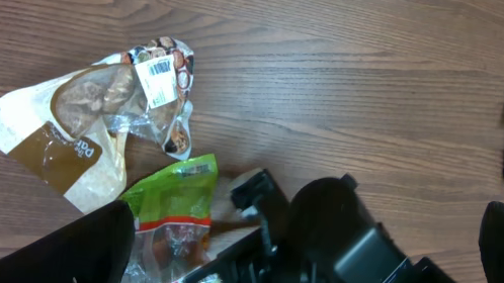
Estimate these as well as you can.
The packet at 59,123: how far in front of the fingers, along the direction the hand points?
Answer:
22.1 cm.
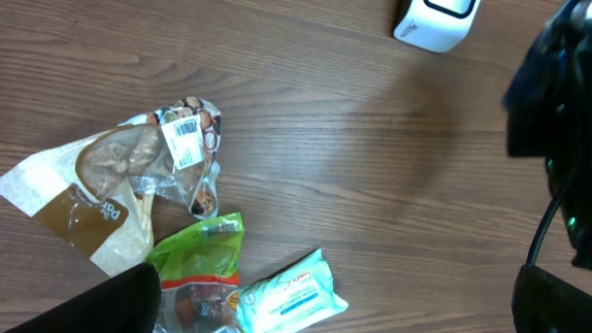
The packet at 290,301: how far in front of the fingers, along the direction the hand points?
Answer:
21.7 cm.
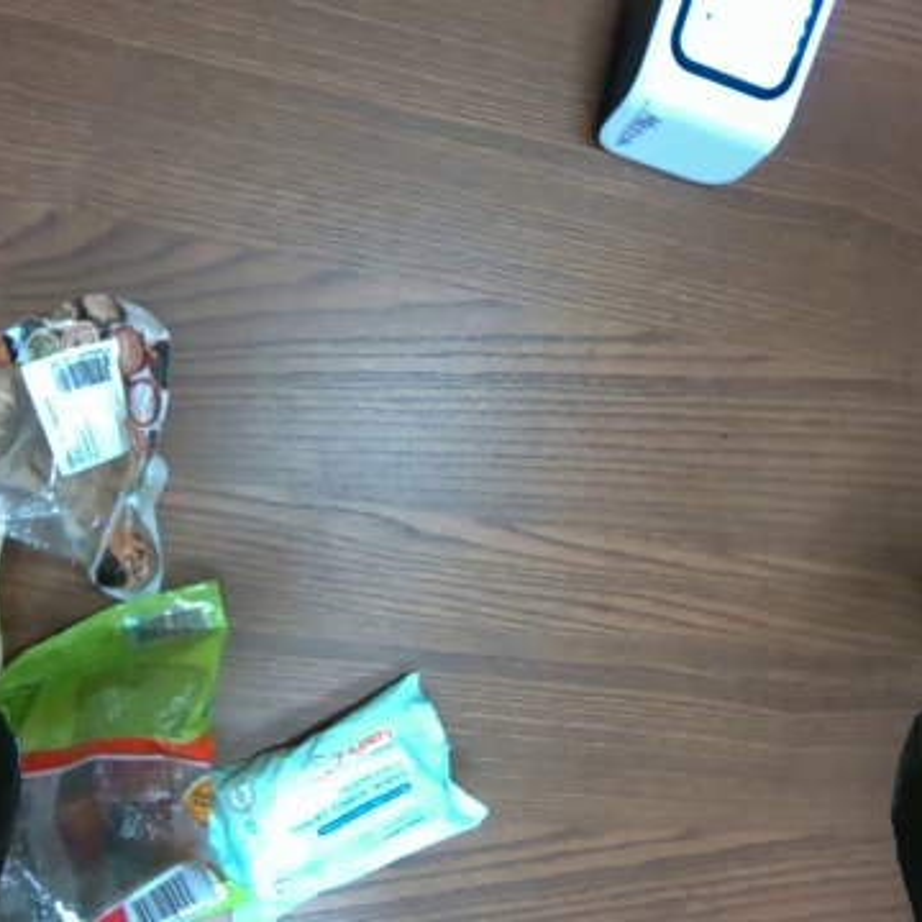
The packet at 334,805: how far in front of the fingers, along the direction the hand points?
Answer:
21.6 cm.
